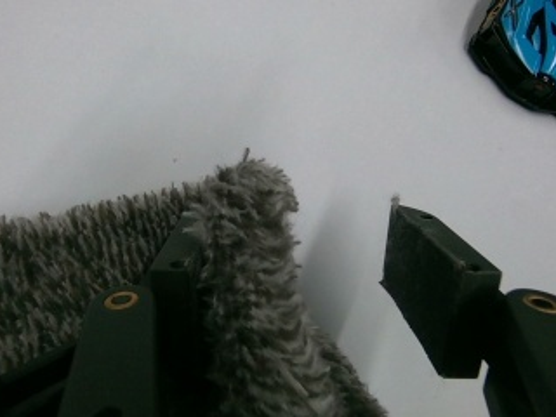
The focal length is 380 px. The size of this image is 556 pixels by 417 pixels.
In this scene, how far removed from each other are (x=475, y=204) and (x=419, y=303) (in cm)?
9.1

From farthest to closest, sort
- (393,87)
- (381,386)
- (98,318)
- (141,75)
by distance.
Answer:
(393,87)
(141,75)
(381,386)
(98,318)

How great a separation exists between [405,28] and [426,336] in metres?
0.16

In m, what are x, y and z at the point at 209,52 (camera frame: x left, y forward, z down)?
(0.029, 0.156, -0.065)

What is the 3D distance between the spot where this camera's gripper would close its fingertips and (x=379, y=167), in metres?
0.06

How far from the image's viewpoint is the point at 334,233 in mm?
138

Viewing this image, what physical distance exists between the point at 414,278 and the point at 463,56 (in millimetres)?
147

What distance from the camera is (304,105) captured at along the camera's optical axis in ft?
0.51

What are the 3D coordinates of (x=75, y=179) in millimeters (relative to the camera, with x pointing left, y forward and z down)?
(69, 127, -10)

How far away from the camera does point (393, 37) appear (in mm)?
180

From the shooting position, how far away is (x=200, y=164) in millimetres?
138

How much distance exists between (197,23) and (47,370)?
0.14 meters

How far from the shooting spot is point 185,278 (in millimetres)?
71

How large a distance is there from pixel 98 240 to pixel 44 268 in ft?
0.05

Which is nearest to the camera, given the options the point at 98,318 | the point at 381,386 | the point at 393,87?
the point at 98,318

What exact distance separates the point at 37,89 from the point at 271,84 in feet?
0.29

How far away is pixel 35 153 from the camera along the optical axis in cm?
12.8

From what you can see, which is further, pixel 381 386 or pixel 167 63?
pixel 167 63

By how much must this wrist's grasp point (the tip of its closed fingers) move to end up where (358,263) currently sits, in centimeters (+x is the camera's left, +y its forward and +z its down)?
(-2.1, 2.2, 1.2)

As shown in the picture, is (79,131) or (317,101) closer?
(79,131)

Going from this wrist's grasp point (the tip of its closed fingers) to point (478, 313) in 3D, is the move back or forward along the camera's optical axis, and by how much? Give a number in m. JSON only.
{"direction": "back", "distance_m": 0.044}

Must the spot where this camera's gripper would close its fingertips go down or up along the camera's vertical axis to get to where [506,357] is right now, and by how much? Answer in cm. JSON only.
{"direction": "down", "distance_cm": 1.7}

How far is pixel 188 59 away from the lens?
0.502 feet

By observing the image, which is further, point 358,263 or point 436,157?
point 436,157

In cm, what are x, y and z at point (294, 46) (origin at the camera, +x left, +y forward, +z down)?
(-0.7, 16.6, -7.2)

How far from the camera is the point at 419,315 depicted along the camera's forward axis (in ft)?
0.27

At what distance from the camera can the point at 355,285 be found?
13.3 cm
